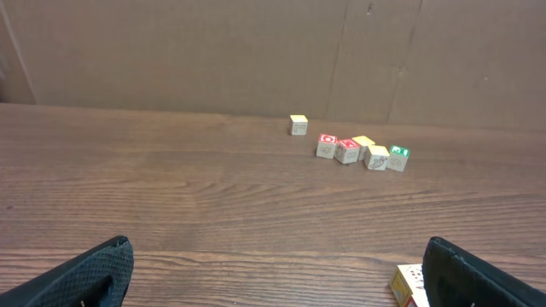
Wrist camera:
What is the depth gap between the gripper fingertips and the white block @ 376,156, along the approach direction only? Answer in centimetres. Answer in a sentence.
Projected onto the approach axis, the distance from the fingertips to the white block @ 376,156 comes to 32.8 cm.

Where does the white block @ 376,156 sit laterally compared with the fingertips? Answer in centimetres. Answer in a sentence.
Measured sideways from the fingers, the position of the white block @ 376,156 is 16.4 cm right.

